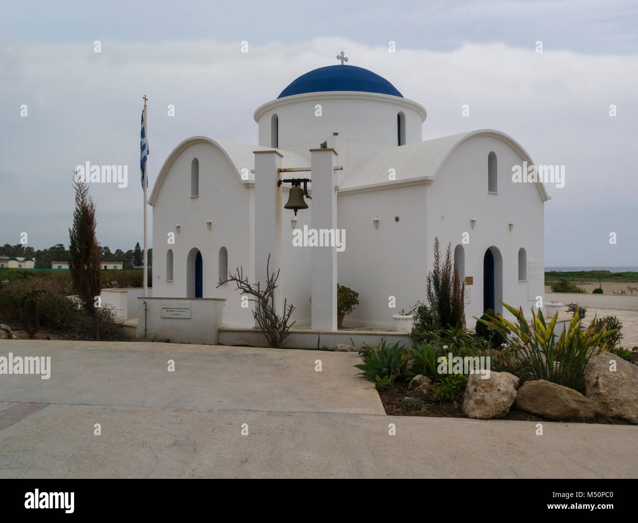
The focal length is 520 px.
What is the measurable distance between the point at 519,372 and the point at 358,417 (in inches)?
109

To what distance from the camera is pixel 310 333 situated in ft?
37.9

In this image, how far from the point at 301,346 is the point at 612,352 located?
605 centimetres

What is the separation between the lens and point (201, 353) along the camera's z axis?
10.4 m

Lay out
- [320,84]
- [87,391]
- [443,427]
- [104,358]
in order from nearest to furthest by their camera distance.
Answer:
[443,427] → [87,391] → [104,358] → [320,84]

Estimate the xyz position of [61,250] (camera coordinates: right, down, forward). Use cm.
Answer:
(-3033, -130, 6119)

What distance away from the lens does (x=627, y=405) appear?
21.3ft

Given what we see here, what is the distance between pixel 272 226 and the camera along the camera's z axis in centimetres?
1201

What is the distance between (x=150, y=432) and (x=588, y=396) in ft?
17.8

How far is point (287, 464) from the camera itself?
466 centimetres

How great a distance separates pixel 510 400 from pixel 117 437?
4.61 m

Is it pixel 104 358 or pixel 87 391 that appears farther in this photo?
pixel 104 358

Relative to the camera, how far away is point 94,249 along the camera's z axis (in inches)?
589

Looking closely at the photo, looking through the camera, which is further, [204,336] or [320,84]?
[320,84]

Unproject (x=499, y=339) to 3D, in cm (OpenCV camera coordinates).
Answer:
(369, 159, 1059)

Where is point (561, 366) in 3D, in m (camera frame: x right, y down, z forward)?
(3.37, 1.46, 7.23)

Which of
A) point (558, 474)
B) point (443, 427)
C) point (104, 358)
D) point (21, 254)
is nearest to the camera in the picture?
point (558, 474)

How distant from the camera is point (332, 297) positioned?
38.8 feet

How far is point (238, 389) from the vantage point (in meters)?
7.45

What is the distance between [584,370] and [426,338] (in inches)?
136

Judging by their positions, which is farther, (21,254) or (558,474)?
(21,254)

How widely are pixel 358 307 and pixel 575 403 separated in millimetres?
9346
